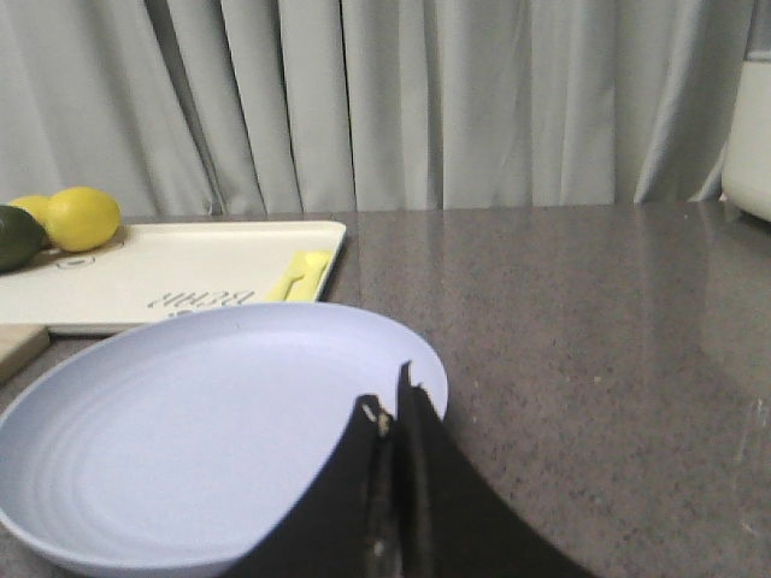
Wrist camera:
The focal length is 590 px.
Q1. lateral/vertical alignment correction for the plate at pixel x=159, y=450
Round it.
A1. Left by 12 cm; down by 13 cm.

Q2. How much further along its pointing direction must the tool tip go to reach the level of the plate at pixel x=159, y=450? Round it.
A2. 16 cm.

Q3. tool tip to the wooden cutting board at pixel x=22, y=342, distance please
Round it.
A3. 39 cm.

